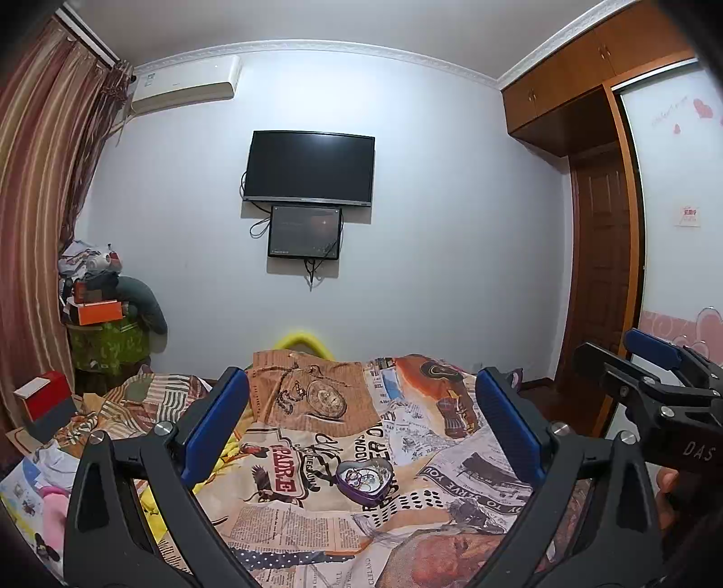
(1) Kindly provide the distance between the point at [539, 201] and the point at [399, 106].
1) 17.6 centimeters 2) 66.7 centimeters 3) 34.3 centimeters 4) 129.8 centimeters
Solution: 4)
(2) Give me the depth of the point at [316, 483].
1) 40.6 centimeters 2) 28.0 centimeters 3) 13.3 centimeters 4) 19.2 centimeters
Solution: 1)
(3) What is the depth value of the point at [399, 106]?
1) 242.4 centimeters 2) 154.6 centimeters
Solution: 2)
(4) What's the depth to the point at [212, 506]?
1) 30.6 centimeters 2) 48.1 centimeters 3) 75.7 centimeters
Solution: 1)
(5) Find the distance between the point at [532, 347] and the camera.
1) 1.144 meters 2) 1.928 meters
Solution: 2)
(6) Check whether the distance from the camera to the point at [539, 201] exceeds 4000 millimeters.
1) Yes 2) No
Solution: 2)
